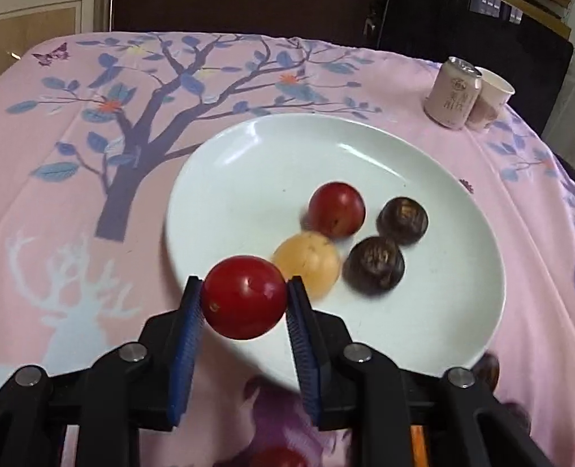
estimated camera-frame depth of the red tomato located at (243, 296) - 0.107 m.
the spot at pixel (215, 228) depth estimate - 0.239 m.
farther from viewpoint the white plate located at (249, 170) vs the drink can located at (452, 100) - The drink can.
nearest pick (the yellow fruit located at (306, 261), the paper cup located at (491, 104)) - The yellow fruit.
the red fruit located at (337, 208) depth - 0.236 m.
